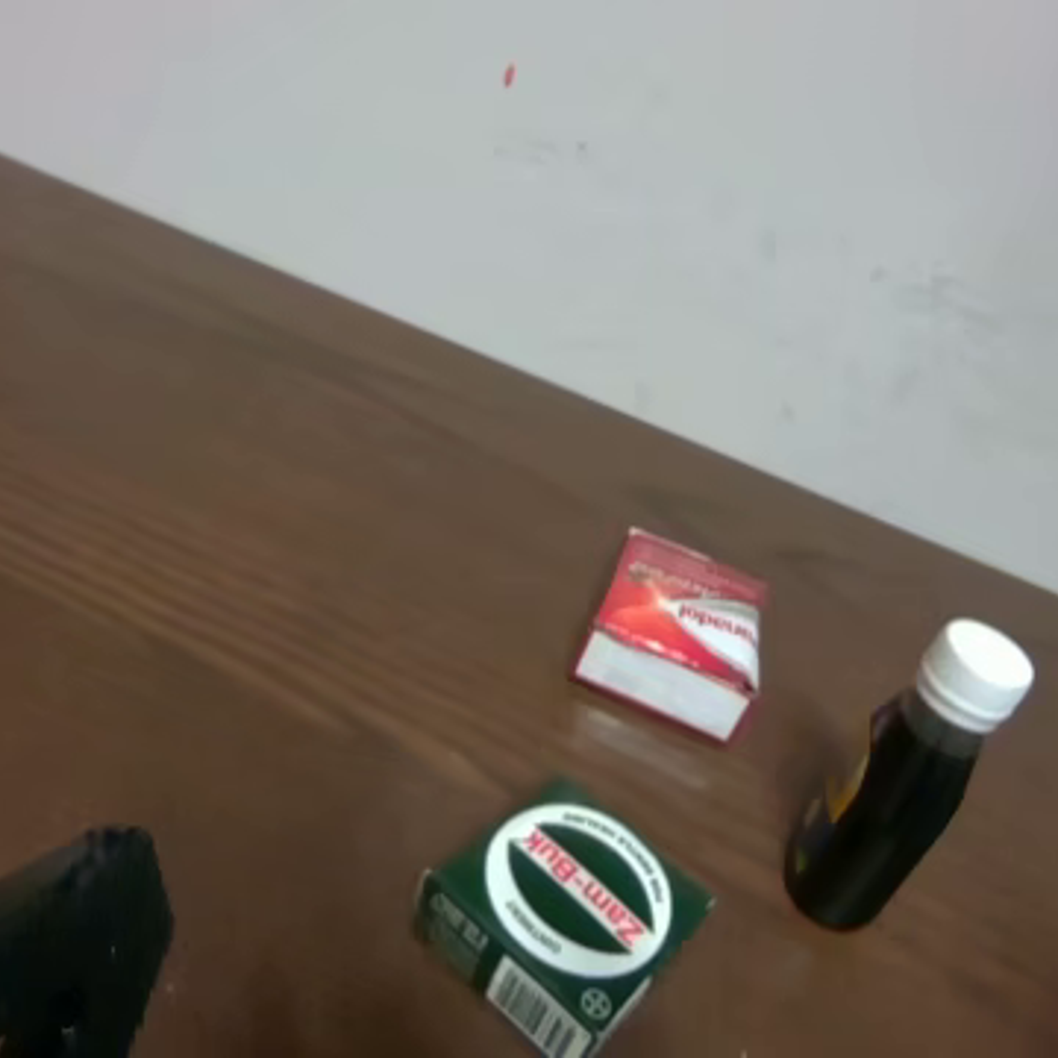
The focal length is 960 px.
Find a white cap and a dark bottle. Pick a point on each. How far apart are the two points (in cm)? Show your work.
White cap: at (977, 665), depth ≈ 27.7 cm
Dark bottle: at (871, 824), depth ≈ 30.1 cm
Gap in the image plane ≈ 5.9 cm
Depth gap = 30.1 − 27.7 = 2.4 cm
Distance = √(gap in the image plane² + depth gap²) = √(5.9² + 2.4²) = 6.4 cm
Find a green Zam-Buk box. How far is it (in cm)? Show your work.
Location: (559, 912)
Opposite edges: (481, 840), (644, 989)
Apparent span = √((644 − 481)² + (989 − 840)²) = 221 px
Actual span ≈ 5.9 cm
Distance = focal length × actual span / apparent span = 960 × 5.9 / 221 = 25.6 cm
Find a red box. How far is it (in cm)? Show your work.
Location: (668, 650)
Opposite edges: (603, 603), (756, 665)
Apparent span = √((756 − 603)² + (665 − 603)²) = 165 px
Actual span ≈ 6.4 cm
Distance = focal length × actual span / apparent span = 960 × 6.4 / 165 = 37.2 cm
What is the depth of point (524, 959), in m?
0.245
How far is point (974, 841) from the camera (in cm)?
38.5
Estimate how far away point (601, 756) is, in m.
0.353
